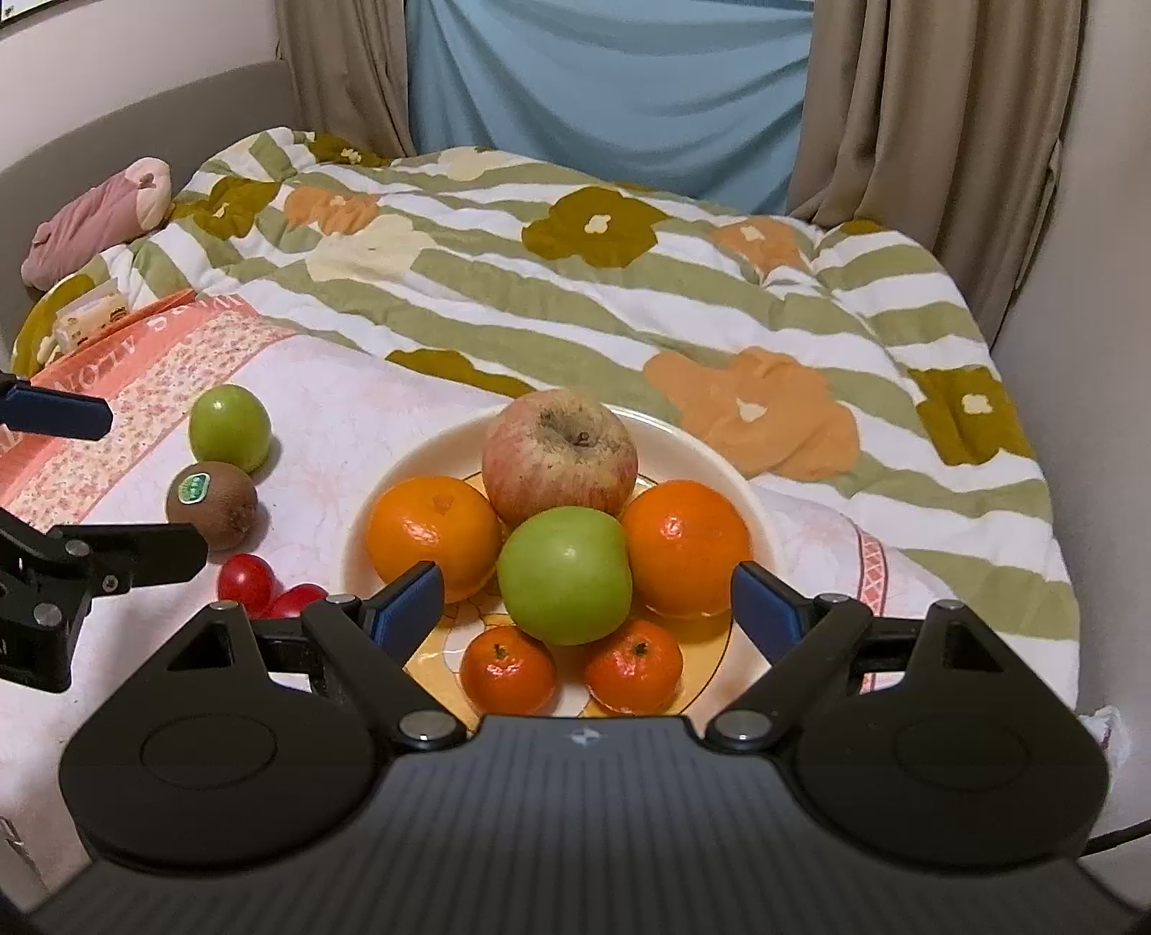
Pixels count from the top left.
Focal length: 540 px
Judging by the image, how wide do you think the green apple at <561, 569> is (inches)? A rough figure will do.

Probably around 2 inches.

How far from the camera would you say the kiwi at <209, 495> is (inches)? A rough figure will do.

Roughly 9 inches.

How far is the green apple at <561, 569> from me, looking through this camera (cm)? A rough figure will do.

About 18 centimetres from the camera.

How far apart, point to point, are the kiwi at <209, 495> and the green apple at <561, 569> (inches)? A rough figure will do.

About 7 inches.

